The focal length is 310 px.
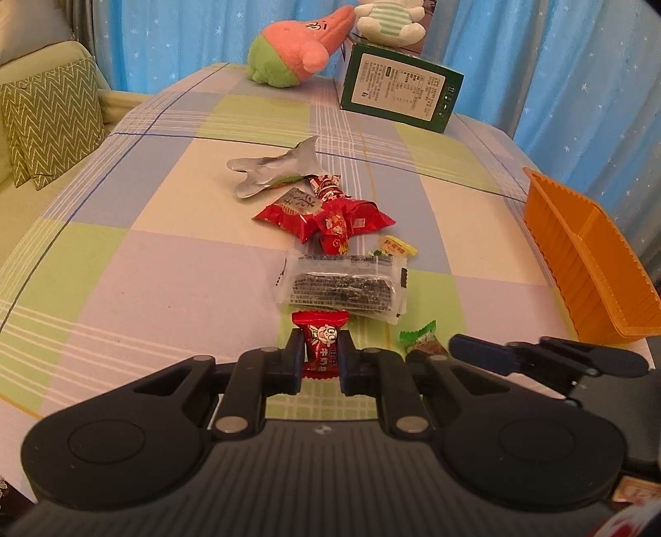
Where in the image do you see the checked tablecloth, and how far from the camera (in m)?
(173, 264), 0.220 m

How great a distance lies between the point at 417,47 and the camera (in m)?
0.508

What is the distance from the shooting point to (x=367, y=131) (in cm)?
44.3

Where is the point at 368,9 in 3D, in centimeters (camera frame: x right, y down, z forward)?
(8.0, -43.3, 39.4)

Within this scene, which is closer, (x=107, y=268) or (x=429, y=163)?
(x=107, y=268)

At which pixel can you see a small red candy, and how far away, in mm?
(321,341), 144 mm

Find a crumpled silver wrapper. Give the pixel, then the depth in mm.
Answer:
(275, 171), 296 mm

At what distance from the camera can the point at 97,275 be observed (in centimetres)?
19.7

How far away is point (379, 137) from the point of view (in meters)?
0.428

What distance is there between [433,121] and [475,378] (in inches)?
21.20

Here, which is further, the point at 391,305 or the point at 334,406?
the point at 391,305

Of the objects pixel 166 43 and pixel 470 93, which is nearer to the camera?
pixel 470 93

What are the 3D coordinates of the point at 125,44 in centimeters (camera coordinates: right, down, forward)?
(-79.2, -87.7, 81.7)

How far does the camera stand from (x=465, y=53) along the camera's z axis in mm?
662

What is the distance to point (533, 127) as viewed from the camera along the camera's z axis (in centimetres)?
71.2

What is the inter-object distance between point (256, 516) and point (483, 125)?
86.4cm

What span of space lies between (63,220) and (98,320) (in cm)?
13.4

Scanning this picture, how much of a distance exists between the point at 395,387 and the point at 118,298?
0.204 m

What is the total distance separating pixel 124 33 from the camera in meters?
0.778

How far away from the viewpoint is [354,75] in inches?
17.62
